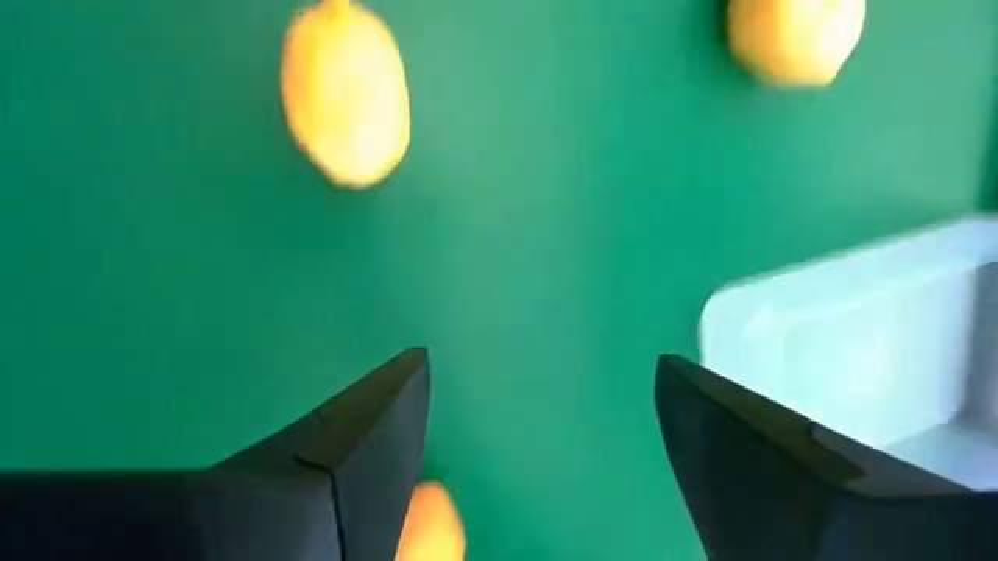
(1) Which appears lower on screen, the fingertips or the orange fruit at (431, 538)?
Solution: the orange fruit at (431, 538)
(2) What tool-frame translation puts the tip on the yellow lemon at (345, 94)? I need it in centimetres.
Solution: 6.9 left; 5.6 up; 10.3 forward
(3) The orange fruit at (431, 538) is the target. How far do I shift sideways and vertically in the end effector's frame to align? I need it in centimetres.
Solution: 4.4 left; 14.0 down
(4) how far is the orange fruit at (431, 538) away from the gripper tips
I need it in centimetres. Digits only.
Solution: 16.9
